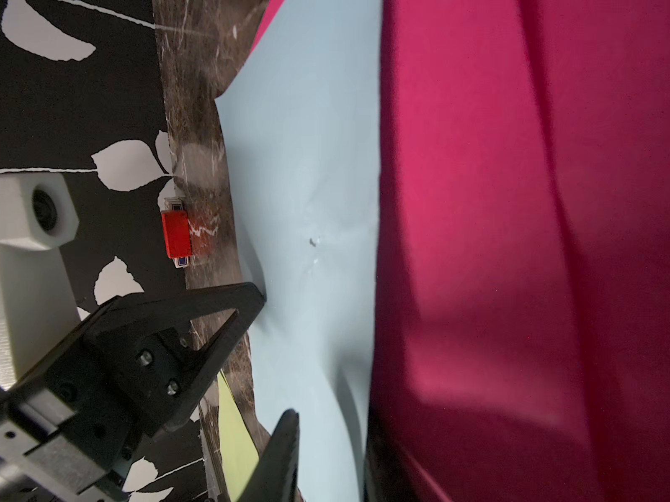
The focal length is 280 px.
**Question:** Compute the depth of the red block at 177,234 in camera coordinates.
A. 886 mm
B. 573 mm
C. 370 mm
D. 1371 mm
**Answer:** C. 370 mm

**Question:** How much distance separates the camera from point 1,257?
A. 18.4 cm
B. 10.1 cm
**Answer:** B. 10.1 cm

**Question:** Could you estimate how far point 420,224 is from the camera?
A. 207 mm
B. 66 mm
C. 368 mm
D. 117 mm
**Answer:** B. 66 mm

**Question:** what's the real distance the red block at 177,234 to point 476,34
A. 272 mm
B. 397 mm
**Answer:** B. 397 mm

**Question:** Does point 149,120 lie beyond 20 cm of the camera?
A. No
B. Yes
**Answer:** B. Yes

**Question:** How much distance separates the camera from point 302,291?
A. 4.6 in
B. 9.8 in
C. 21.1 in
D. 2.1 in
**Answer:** A. 4.6 in

